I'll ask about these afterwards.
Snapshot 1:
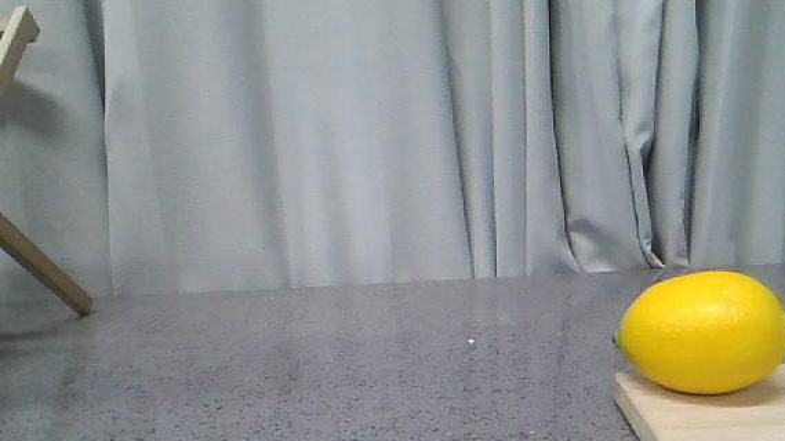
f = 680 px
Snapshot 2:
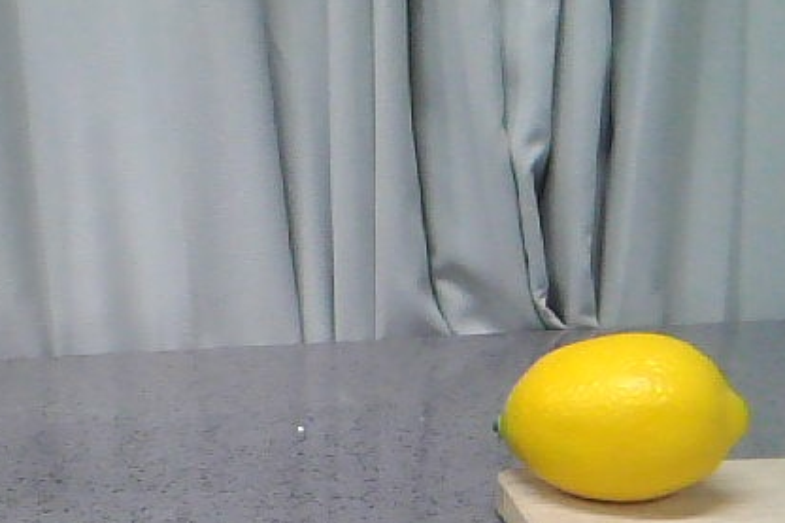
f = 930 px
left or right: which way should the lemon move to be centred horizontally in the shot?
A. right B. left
B
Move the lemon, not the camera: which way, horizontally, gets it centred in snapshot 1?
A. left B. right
A
